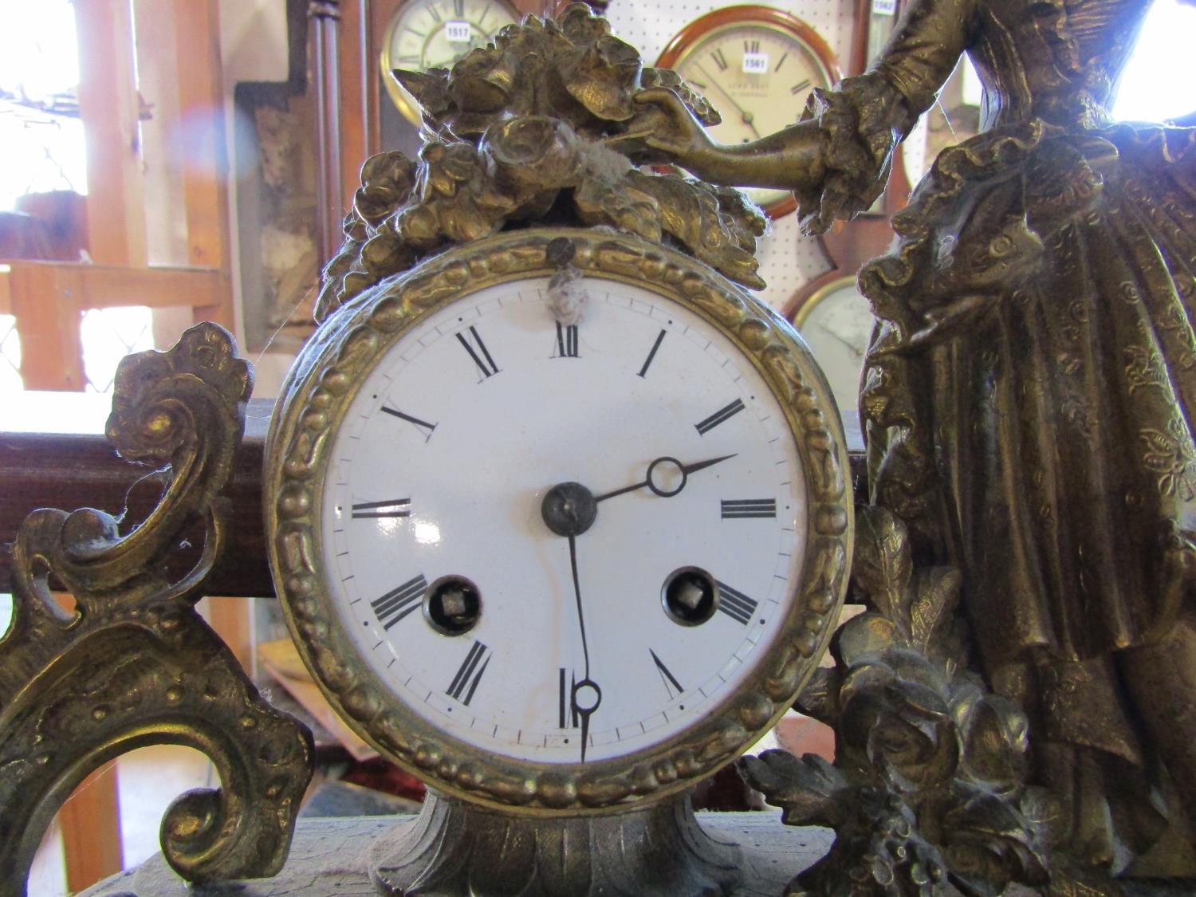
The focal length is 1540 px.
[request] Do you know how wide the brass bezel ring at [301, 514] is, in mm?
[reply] 116 mm
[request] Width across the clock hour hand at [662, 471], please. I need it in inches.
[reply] 0.3 in
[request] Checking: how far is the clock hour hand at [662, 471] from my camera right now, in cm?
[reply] 30.9 cm
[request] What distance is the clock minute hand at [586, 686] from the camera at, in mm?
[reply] 306 mm
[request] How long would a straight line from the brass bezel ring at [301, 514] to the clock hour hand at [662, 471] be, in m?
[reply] 0.071 m
